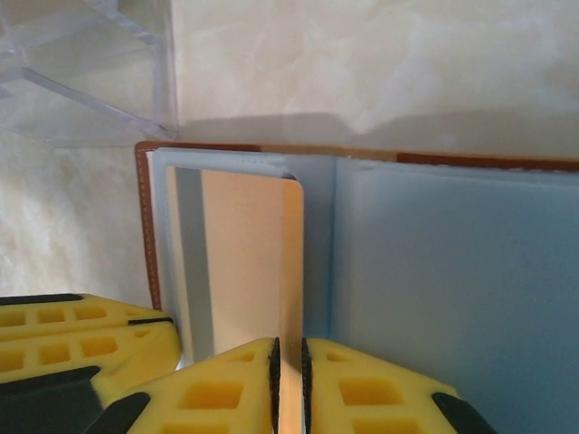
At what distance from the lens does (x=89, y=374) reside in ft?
0.317

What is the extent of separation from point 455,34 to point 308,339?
7.6cm

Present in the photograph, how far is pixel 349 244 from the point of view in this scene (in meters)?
0.079

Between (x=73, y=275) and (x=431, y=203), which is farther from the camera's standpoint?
(x=73, y=275)

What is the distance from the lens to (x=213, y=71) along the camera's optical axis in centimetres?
11.4

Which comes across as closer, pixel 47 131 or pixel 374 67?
pixel 374 67

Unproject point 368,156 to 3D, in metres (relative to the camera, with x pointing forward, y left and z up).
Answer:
(0.089, -0.020, 0.016)

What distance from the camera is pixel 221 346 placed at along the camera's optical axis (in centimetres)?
11.4

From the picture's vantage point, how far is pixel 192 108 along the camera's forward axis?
0.122 metres

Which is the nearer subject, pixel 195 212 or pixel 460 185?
pixel 460 185

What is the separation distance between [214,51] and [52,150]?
13.0cm

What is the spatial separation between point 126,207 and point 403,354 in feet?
0.431

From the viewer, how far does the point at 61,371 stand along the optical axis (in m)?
0.096

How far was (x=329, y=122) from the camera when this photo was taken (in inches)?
3.69

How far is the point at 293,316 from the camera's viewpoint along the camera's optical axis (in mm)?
91

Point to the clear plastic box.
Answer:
[82,73]

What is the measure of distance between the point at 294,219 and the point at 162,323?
0.074 metres

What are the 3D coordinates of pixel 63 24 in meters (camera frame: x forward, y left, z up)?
(0.153, 0.098, 0.086)

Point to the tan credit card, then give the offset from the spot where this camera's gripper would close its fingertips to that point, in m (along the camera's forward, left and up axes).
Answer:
(240, 262), offset (0.007, 0.014, 0.024)
